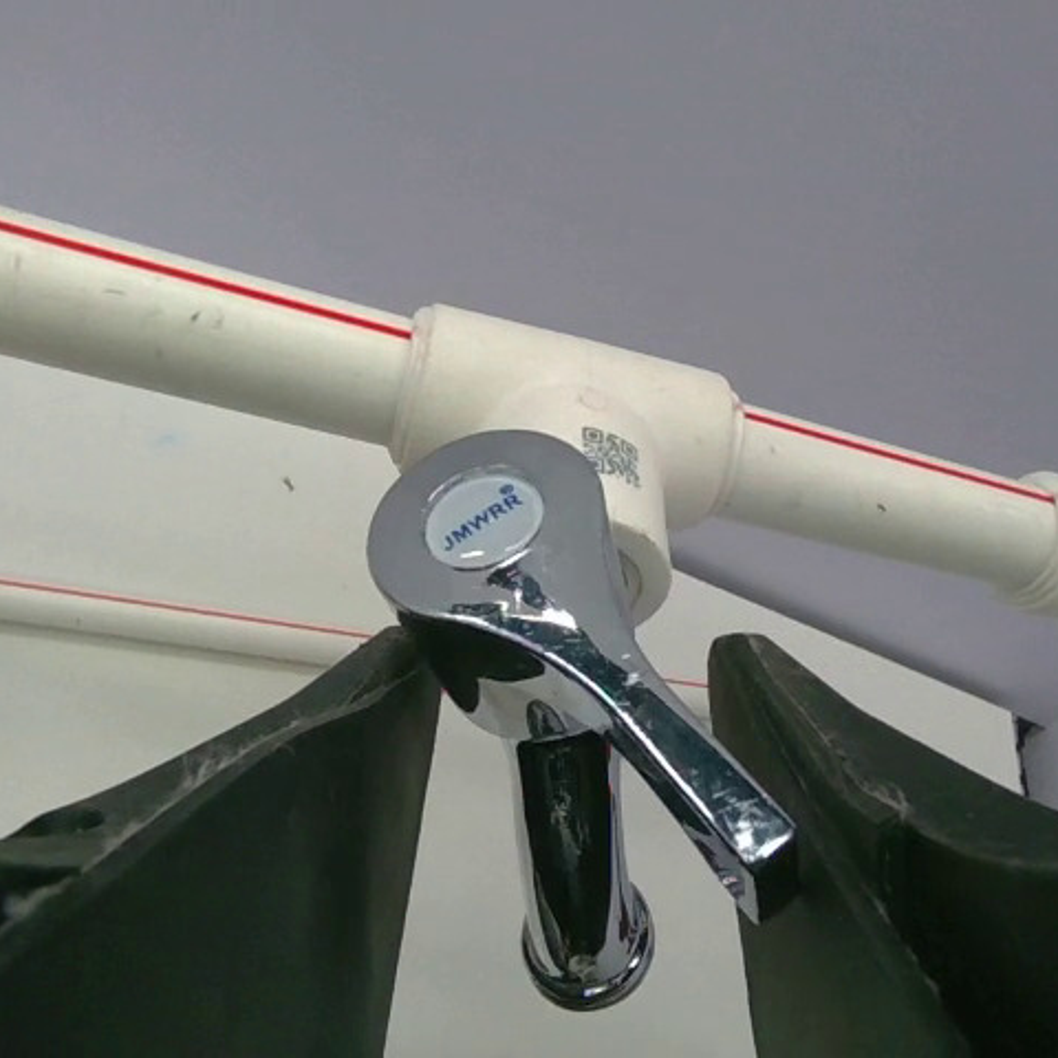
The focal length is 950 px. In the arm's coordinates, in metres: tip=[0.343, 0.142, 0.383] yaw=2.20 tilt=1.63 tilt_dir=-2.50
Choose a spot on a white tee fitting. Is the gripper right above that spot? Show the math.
White tee fitting: pixel (578, 417)
Going straight down, the gripper lands: below the picture
Gap right in the picture ≈ -0.003 m
Gap up in the picture ≈ 0.038 m
Picture right, in the arm's axes = (cos(yaw), sin(yaw)) = (cos(2.20), sin(2.20)) = (-0.589, 0.808)
Picture up, in the arm's axes = (-sin(yaw), cos(yaw)) = (-0.808, -0.589)
Move = gap right × picture right + gap up × picture up = -0.003 × (-0.589, 0.808) + 0.038 × (-0.808, -0.589) = (-0.029, -0.025) m
Goal = tip + move = (0.343, 0.142) + (-0.029, -0.025) = (0.314, 0.117) m
Length of the move = √((-0.029)² + (-0.025)²) = 0.038 m
Lined up (within 0.02 m)? 0.038 ≥ 0.02, so no
